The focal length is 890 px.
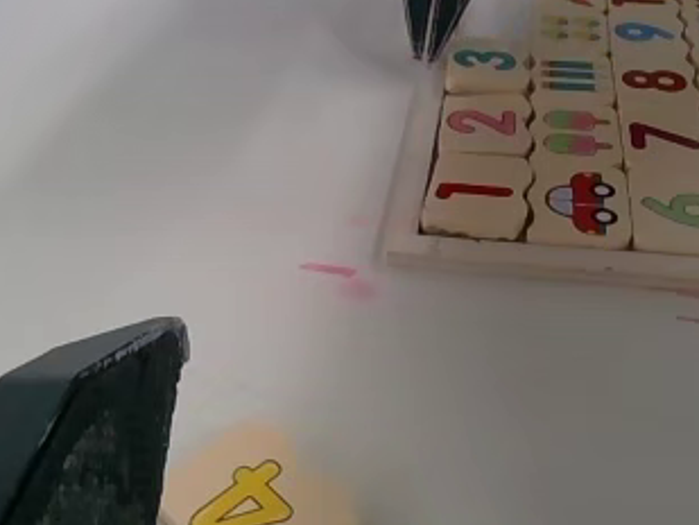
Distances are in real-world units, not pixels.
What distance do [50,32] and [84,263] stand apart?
0.15 m

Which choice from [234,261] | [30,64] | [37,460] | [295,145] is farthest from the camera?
[30,64]

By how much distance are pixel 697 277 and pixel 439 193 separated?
72 millimetres

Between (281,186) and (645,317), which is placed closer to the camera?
(645,317)

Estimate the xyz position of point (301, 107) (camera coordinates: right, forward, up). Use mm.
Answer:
(-16, 298, 52)

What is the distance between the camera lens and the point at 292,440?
18.9 cm

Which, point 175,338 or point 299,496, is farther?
point 299,496

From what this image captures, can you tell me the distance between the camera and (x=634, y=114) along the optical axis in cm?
27.4

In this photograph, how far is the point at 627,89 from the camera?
11.25 inches

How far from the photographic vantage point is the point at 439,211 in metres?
0.24

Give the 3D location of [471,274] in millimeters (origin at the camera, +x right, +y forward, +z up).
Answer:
(32, 227, -3)

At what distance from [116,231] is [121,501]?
17.5 cm

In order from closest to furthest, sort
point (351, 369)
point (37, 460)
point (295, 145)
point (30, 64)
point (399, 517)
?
point (37, 460)
point (399, 517)
point (351, 369)
point (295, 145)
point (30, 64)

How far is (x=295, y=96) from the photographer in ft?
1.00

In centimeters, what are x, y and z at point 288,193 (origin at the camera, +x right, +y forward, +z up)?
(-1.7, 26.1, 2.0)

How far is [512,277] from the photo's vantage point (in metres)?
0.23

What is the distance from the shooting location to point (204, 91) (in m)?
0.31

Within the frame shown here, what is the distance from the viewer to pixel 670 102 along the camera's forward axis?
27.8 centimetres

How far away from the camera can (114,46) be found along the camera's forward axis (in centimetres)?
33.9

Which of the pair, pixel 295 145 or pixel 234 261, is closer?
pixel 234 261

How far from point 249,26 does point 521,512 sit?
9.33 inches

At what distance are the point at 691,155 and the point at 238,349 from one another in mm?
143
